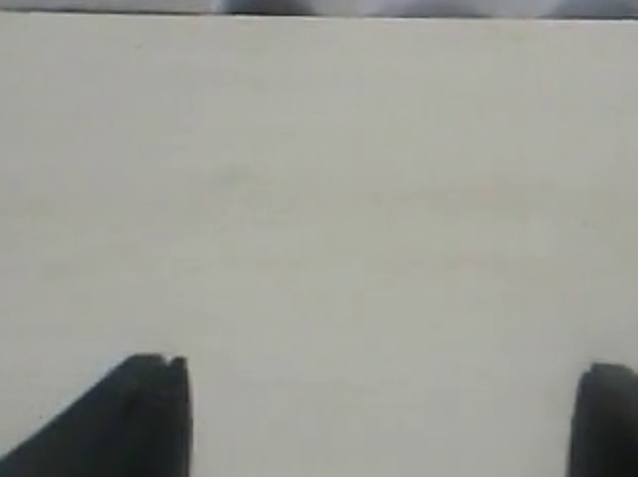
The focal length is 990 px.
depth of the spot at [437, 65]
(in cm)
51.7
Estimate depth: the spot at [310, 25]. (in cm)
52.7
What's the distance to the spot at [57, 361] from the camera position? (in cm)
39.6
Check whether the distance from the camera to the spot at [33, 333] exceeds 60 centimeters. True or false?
false
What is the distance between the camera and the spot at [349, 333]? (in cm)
41.2
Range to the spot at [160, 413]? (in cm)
10.6
